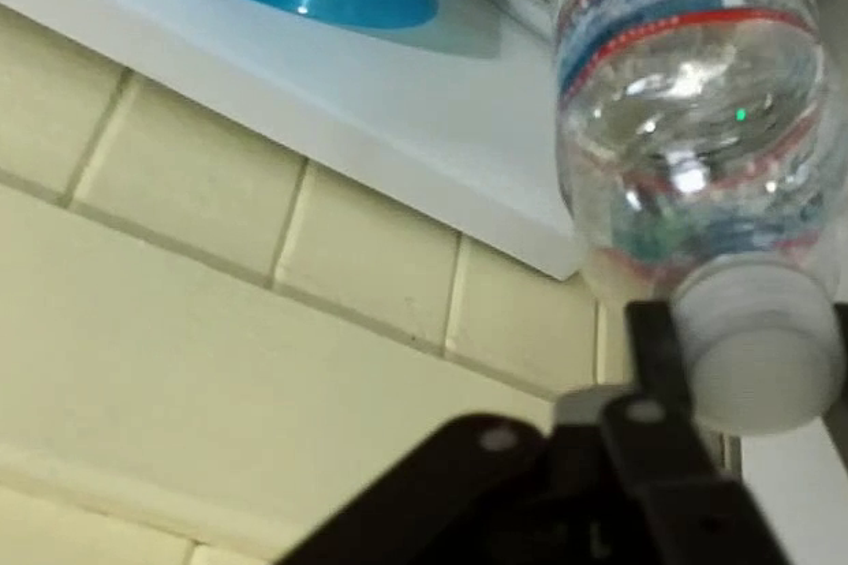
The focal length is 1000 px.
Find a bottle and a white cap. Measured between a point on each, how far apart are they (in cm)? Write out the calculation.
Bottle: at (712, 135), depth ≈ 19.1 cm
White cap: at (754, 315), depth ≈ 16.1 cm
Difference in the image plane ≈ 3.3 cm
Depth difference = 19.1 - 16.1 = 3.0 cm
Total distance = √(difference in the image plane² + depth difference²) = √(3.3² + 3.0²) = 4.5 cm
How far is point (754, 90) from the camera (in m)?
0.19
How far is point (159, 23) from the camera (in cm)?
40.1
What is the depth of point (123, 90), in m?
0.42
